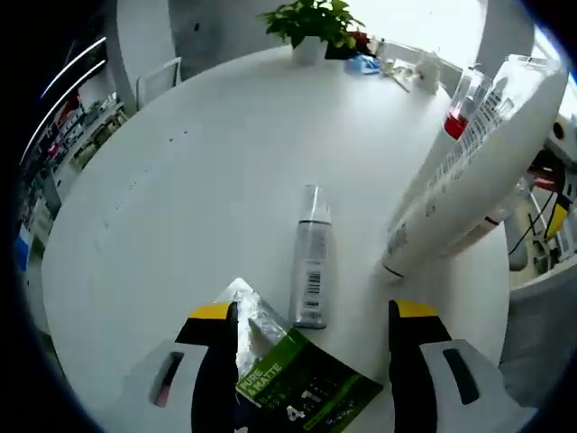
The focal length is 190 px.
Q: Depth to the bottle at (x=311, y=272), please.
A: Looking through the camera, the bottle at (x=311, y=272) is about 5.3 in away.
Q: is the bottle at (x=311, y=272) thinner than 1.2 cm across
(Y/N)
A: N
